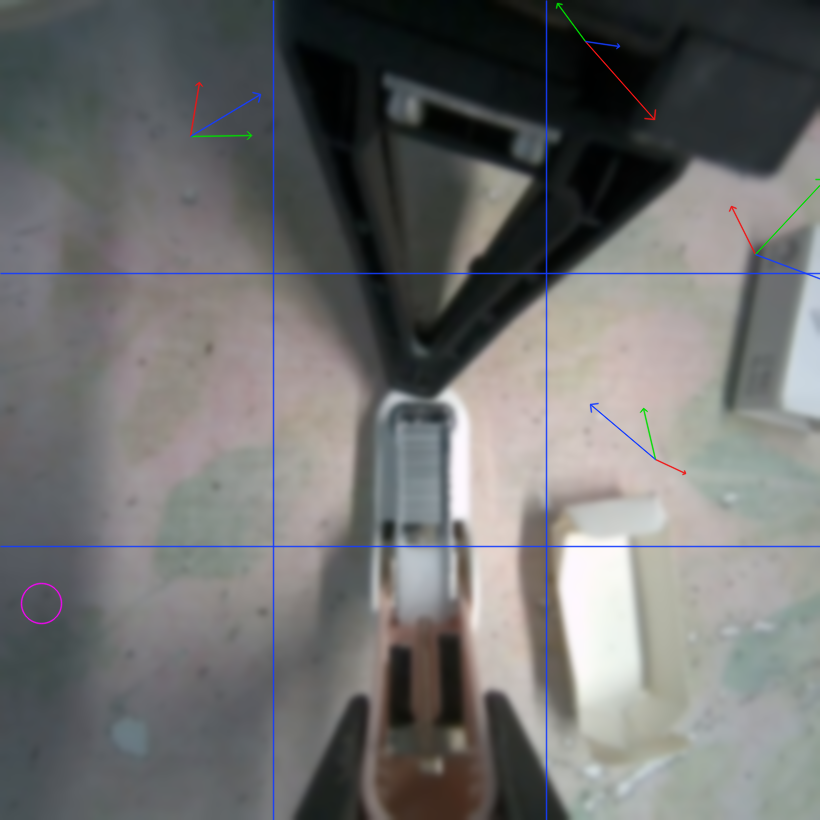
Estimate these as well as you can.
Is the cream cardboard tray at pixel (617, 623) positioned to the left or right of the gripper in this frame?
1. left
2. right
2
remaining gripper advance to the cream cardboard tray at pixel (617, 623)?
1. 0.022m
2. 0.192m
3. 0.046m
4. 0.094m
3
